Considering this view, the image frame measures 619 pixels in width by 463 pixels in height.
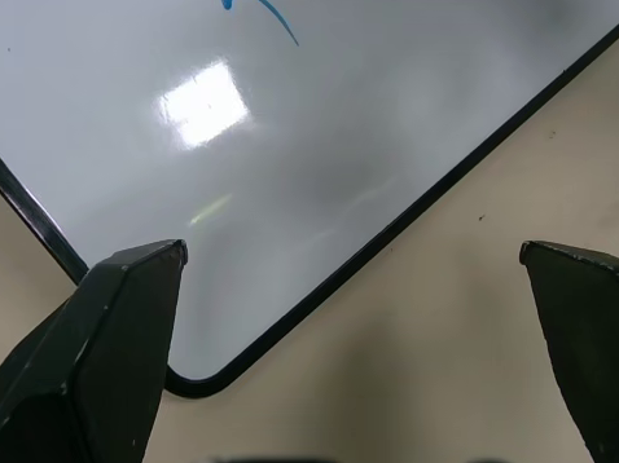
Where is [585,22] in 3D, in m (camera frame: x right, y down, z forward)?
(0.107, -0.081, 0.193)

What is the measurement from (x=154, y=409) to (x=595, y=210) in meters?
0.151

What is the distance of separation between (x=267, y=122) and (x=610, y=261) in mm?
99

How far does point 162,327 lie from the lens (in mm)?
91

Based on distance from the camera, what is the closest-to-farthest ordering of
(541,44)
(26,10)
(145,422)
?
(145,422) < (26,10) < (541,44)

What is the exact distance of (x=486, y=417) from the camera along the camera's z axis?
13.2 cm

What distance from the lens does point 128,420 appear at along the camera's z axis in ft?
0.242

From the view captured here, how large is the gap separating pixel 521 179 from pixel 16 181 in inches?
6.02

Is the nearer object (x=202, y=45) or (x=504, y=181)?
(x=202, y=45)

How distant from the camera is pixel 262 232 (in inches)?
5.86

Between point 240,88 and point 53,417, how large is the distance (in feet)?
0.359

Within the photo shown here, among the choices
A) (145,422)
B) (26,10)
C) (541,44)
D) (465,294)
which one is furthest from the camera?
(541,44)

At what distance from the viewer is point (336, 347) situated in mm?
150

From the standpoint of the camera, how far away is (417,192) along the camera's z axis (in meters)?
0.166

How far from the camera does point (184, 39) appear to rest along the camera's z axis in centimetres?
14.4

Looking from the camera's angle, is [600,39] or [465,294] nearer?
[465,294]

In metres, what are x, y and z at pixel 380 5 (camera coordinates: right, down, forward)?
(0.023, -0.074, 0.164)

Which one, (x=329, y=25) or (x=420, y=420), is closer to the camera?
(x=420, y=420)

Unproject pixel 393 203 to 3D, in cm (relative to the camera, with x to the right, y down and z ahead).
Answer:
(2.6, -0.9, 16.3)

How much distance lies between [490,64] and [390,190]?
0.062 meters

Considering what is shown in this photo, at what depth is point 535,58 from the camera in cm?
18.4

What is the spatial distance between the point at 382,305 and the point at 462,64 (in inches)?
3.46

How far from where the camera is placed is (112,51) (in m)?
0.137
